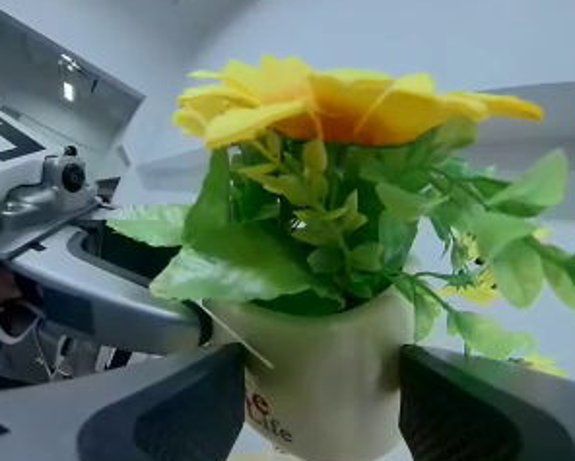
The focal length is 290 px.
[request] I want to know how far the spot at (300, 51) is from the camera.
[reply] 33.8 inches
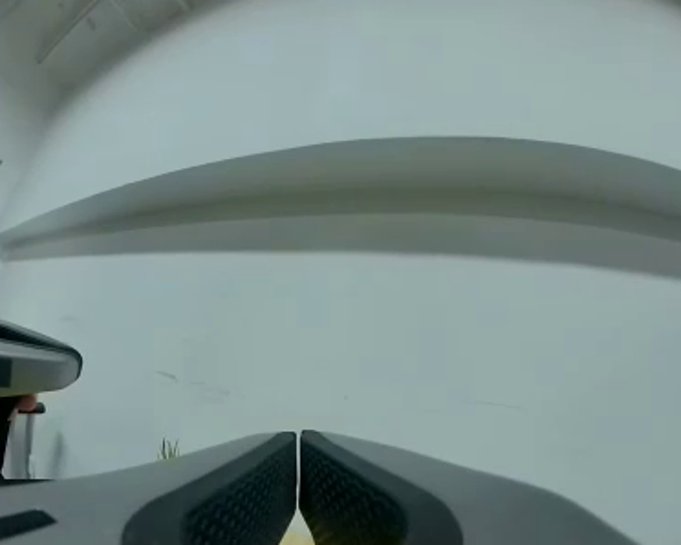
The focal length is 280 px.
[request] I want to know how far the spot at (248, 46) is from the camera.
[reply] 30.5 inches
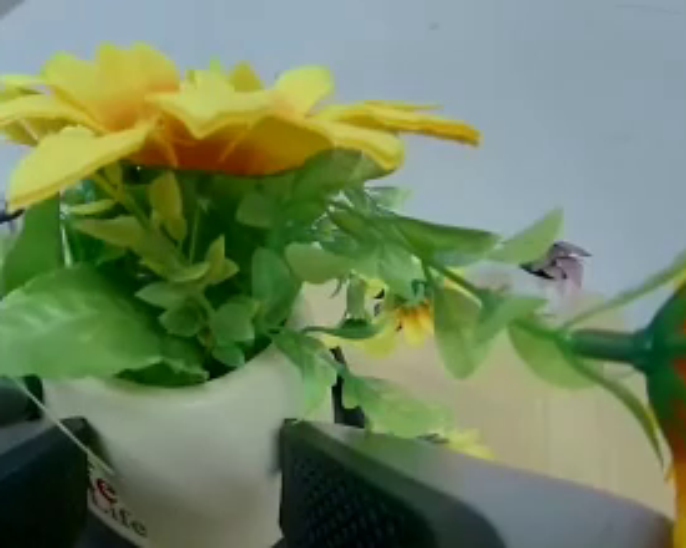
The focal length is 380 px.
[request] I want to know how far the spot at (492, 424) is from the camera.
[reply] 11.0 inches
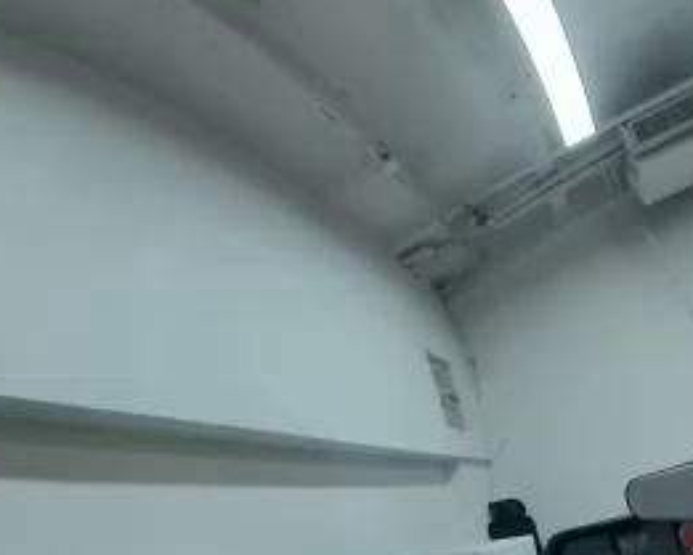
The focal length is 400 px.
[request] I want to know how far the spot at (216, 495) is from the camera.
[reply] 43.4 inches
